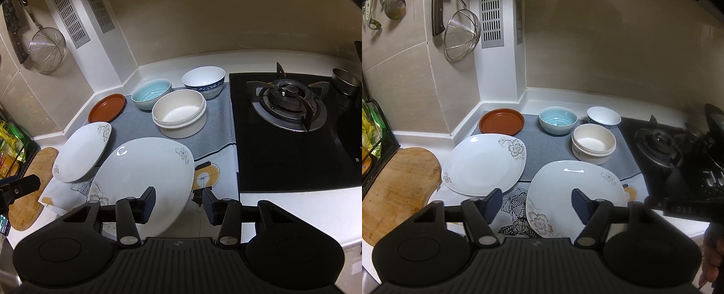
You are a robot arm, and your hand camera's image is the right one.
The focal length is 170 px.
Operator: Which object, the strainer near (x=461, y=36) or the gas hob near (x=658, y=144), has more distance to the camera?
Options: the strainer | the gas hob
Robot: the gas hob
Operator: From where the camera is, is the grey mat near (x=543, y=149) the more distant one compared to the light blue bowl near (x=557, y=120)?
Options: No | Yes
Robot: No
Operator: In this image, which is closer: the point at (x=510, y=176) or the brown plate near (x=502, y=121)?
Options: the brown plate near (x=502, y=121) | the point at (x=510, y=176)
Robot: the point at (x=510, y=176)
Operator: How far from the camera would you say the wooden board near (x=396, y=185) is?
Options: 22 cm | 79 cm | 34 cm | 52 cm
Robot: 34 cm
Operator: Is the point at (x=479, y=103) further back in the scene than the point at (x=436, y=50)?
Options: No | Yes
Robot: Yes
Operator: How much distance separates the camera from the point at (x=518, y=109)?
Options: 105 cm | 60 cm
Robot: 60 cm
Operator: Report the depth value at the point at (x=599, y=117).
Options: 55 cm | 31 cm
Robot: 55 cm
